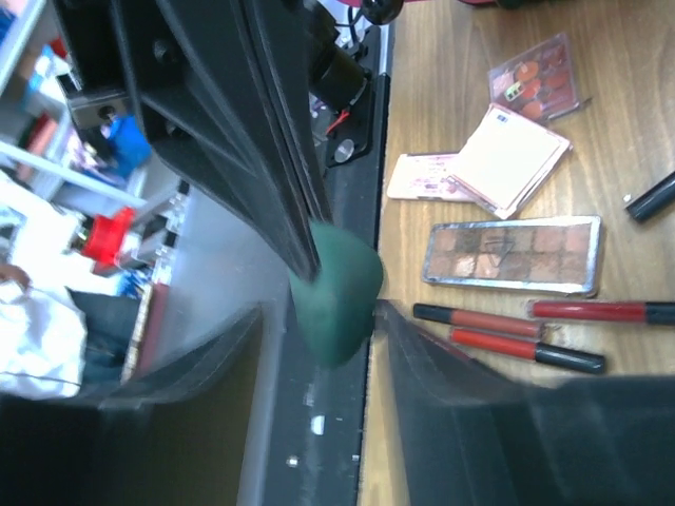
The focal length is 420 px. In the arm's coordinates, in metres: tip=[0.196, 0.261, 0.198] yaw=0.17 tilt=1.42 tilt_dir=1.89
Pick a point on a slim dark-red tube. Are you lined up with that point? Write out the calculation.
Slim dark-red tube: pixel (521, 348)
Spot straight below the gripper: (323, 309)
Offset right in the image ≈ 0.005 m
Offset up in the image ≈ 0.019 m, after correcting for the viewing angle (in raw pixels, the point is below the landing spot)
Image right, in the arm's axes = (cos(yaw), sin(yaw)) = (cos(0.17), sin(0.17)) = (0.986, 0.169)
Image up, in the arm's axes = (-sin(yaw), cos(yaw)) = (-0.169, 0.986)
Move = offset right · image right + offset up · image up = 0.005 · (0.986, 0.169) + 0.019 · (-0.169, 0.986) = (0.002, 0.020) m
Goal = tip + move = (0.196, 0.261) + (0.002, 0.020) = (0.198, 0.281) m
Length of the move = √(0.002² + 0.020²) = 0.02010 m
Lined up (within 0.02 m)? 0.02010 ≥ 0.02, so no
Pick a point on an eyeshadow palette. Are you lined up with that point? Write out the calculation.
Eyeshadow palette: pixel (550, 255)
Spot straight below the gripper: (323, 309)
Offset right in the image ≈ 0.036 m
Offset up in the image ≈ 0.077 m
Image right, in the arm's axes = (cos(yaw), sin(yaw)) = (cos(0.17), sin(0.17)) = (0.986, 0.169)
Image up, in the arm's axes = (-sin(yaw), cos(yaw)) = (-0.169, 0.986)
Move = offset right · image right + offset up · image up = 0.036 · (0.986, 0.169) + 0.077 · (-0.169, 0.986) = (0.022, 0.082) m
Goal = tip + move = (0.196, 0.261) + (0.022, 0.082) = (0.218, 0.343) m
Length of the move = √(0.022² + 0.082²) = 0.085 m
Lined up (within 0.02 m)? 0.085 ≥ 0.02, so no
